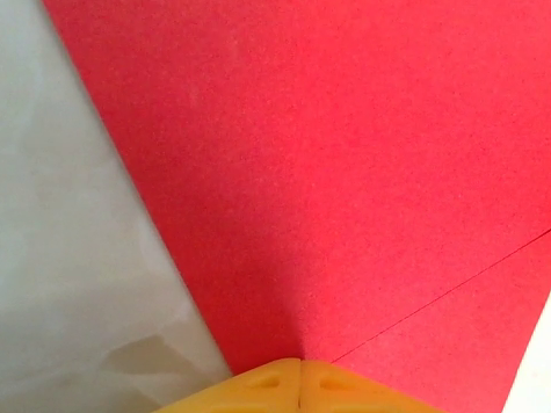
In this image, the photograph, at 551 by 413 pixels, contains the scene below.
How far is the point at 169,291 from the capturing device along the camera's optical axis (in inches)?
3.10

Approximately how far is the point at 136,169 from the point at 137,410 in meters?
0.04

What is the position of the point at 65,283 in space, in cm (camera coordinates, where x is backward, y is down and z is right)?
(-7.2, 1.2, -3.3)

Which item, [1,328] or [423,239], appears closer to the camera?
[1,328]

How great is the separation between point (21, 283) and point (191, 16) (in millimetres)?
47

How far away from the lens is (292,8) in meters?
0.07

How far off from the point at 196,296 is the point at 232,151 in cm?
2.6

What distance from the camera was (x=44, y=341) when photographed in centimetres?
7.3

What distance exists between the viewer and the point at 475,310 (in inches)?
4.28

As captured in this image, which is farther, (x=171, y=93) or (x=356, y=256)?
(x=356, y=256)

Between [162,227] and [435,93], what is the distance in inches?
2.20

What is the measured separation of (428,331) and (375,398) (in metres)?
0.04

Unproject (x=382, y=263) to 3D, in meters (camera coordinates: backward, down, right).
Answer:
(-0.093, 0.012, 0.022)

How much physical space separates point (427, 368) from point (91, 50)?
0.10 metres

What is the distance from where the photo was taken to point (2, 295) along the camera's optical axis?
69mm

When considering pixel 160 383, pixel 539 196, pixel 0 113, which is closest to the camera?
pixel 0 113

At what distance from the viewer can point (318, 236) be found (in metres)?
0.09

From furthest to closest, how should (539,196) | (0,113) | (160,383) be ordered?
(539,196), (160,383), (0,113)

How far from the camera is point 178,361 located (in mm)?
83

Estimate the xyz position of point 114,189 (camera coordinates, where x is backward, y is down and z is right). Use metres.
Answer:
(-0.071, -0.003, -0.024)

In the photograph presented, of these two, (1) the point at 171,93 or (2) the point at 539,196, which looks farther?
(2) the point at 539,196

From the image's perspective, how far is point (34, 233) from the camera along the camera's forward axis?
68 millimetres

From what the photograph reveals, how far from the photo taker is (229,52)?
0.07 metres
